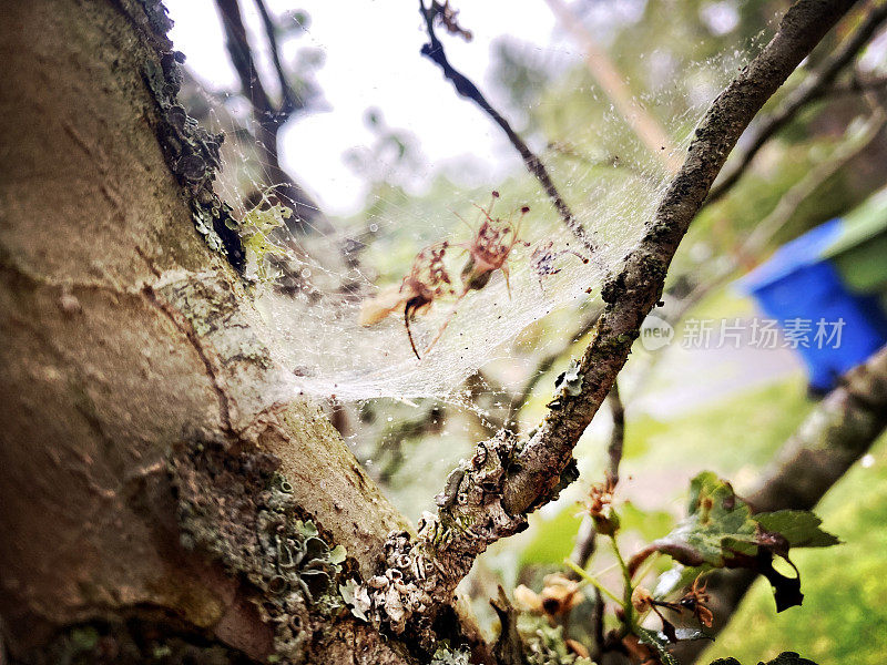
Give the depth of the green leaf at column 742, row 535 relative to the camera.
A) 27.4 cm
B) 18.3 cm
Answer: B
